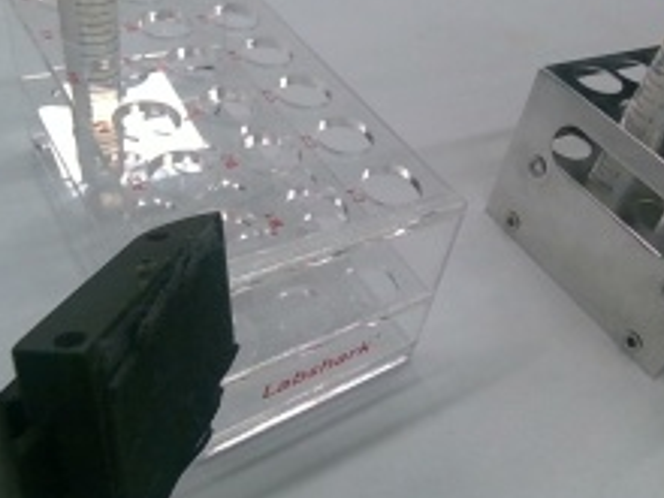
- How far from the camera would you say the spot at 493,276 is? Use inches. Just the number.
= 10.2
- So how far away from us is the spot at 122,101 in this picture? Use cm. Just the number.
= 18.9
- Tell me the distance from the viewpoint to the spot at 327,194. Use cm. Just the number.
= 17.4
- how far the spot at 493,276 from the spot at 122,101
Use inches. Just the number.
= 5.9
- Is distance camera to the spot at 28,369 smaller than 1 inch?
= No
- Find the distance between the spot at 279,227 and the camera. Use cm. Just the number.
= 16.2
